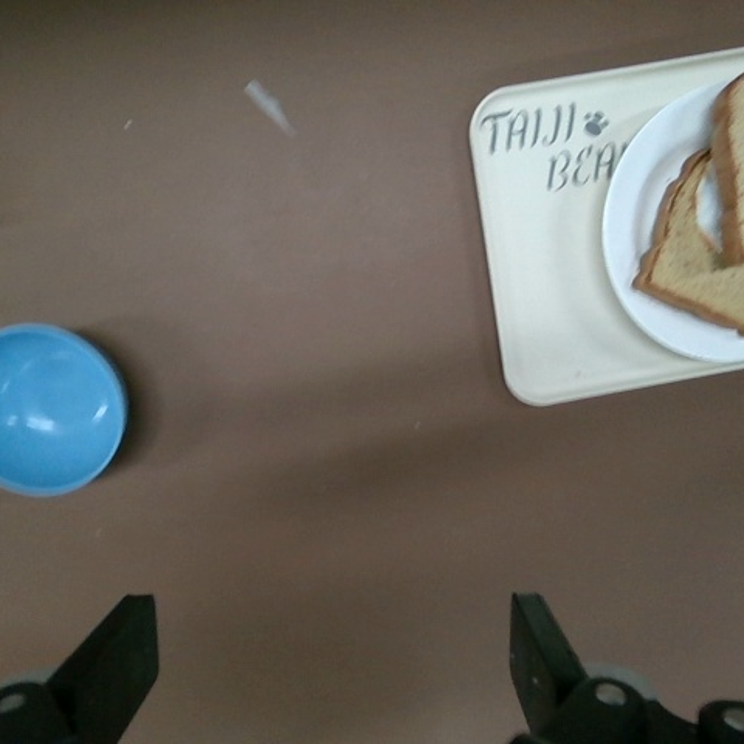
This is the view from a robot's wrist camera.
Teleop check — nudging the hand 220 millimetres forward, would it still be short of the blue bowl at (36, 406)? yes
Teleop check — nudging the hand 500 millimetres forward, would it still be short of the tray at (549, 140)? no
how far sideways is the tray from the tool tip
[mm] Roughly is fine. Measured sideways from the fingers, the position of the tray is 155 millimetres right.
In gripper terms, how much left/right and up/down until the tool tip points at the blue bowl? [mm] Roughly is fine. You point straight at the blue bowl after moving 273 millimetres left and 9 millimetres up.
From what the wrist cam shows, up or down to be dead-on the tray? In the wrist camera image, pointing straight at the tray requires the gripper to move up.
